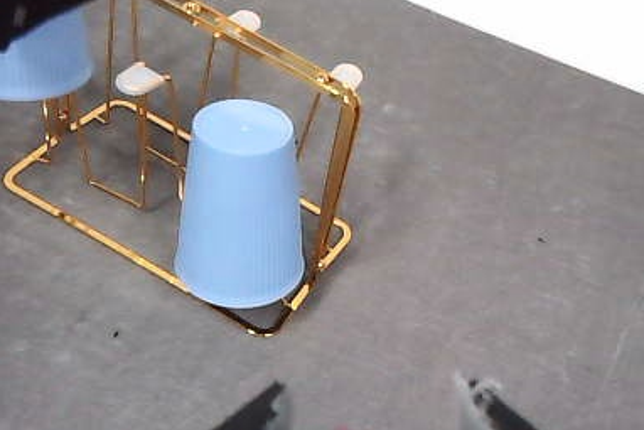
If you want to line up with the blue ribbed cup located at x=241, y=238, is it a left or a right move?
left

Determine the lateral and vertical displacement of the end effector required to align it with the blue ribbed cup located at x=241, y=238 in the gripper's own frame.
left 8.4 cm and down 7.8 cm

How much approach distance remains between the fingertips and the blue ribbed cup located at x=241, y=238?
29.8 cm

